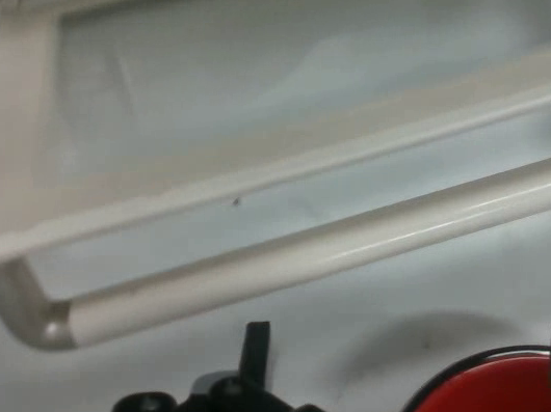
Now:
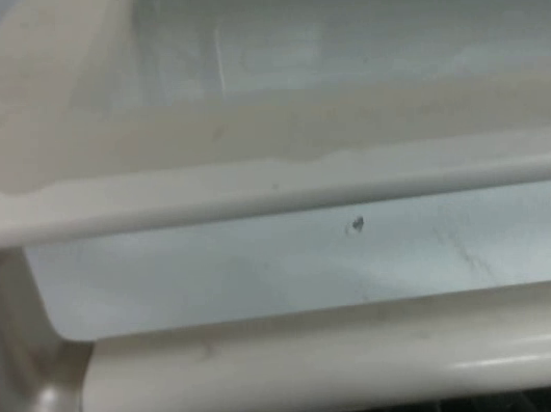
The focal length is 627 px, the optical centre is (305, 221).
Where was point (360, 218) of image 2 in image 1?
[236, 201]
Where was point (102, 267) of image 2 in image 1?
[58, 262]
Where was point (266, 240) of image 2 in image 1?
[173, 225]
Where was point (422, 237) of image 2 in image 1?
[282, 206]
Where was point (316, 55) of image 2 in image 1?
[192, 85]
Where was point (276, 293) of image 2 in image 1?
[185, 260]
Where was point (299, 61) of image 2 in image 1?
[180, 92]
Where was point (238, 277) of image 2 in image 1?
[157, 254]
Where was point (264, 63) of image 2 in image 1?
[154, 97]
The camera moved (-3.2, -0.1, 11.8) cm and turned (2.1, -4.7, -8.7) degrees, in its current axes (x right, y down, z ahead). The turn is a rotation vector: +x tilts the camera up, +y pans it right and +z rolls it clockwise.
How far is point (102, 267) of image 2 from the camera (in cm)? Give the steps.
In image 1: (58, 262)
Lens distortion: small
Without the rotation = (58, 262) rotated by (-2.1, 4.7, 8.7) degrees = (110, 251)
Shift in y = 251 - 267 = -16 px
Pixels from centre = 251 - 221 = 30 px
Depth = (focal length · move down - pixels from centre · move ahead) / shift = (627 · (-0.1) - 30 · 11.8) / (-16) = (-62.7 - 354) / (-16) = -416.7 / (-16) = 26.0 cm
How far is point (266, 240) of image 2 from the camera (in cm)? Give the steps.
In image 1: (173, 225)
Lens distortion: small
Without the rotation = (173, 225) rotated by (-2.1, 4.7, 8.7) degrees = (225, 232)
Shift in x = 225 - 266 = -41 px
Pixels from centre = 225 - 305 = -80 px
Depth = (focal length · move right - pixels from centre · move ahead) / shift = (627 · (-3.2) - (-80) · 11.8) / (-41) = (-2006.4 - (-944)) / (-41) = -1062.4 / (-41) = 25.9 cm
